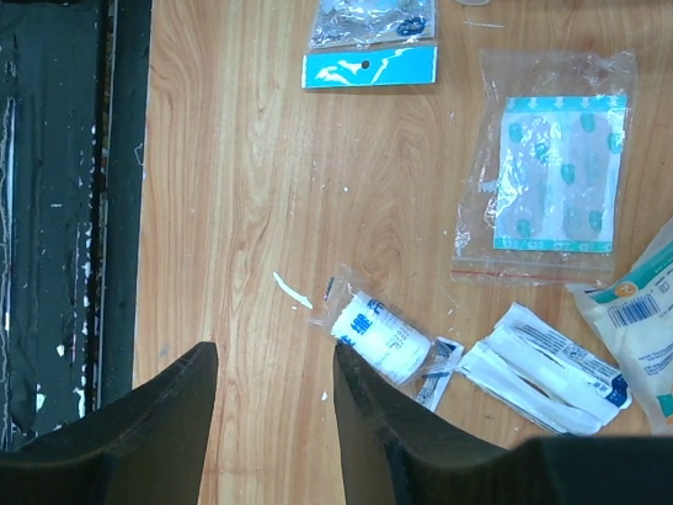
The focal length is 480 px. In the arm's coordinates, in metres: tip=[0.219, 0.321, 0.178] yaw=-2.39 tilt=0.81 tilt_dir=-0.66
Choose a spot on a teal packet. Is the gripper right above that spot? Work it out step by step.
Teal packet: at (364, 42)
Spot straight below the gripper: (325, 306)
Error right in the image ≈ 0.024 m
Error up in the image ≈ 0.159 m
Image right, in the arm's axes = (cos(yaw), sin(yaw)) = (cos(-2.39), sin(-2.39)) = (-0.731, -0.683)
Image up, in the arm's axes = (-sin(yaw), cos(yaw)) = (0.683, -0.731)
Move = error right · image right + error up · image up = 0.024 · (-0.731, -0.683) + 0.159 · (0.683, -0.731) = (0.091, -0.133) m
Target = tip + move = (0.219, 0.321) + (0.091, -0.133) = (0.310, 0.188) m
Length of the move = √(0.091² + (-0.133)²) = 0.161 m
Lined up (within 0.02 m)? 0.161 ≥ 0.02, so no
